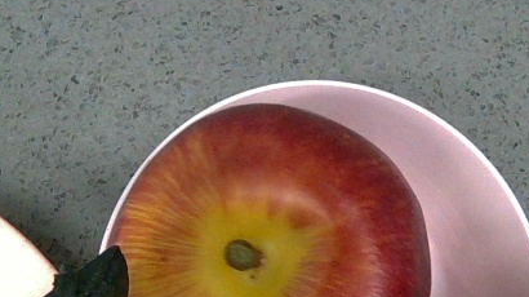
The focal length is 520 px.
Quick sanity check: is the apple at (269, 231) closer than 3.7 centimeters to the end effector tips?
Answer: yes
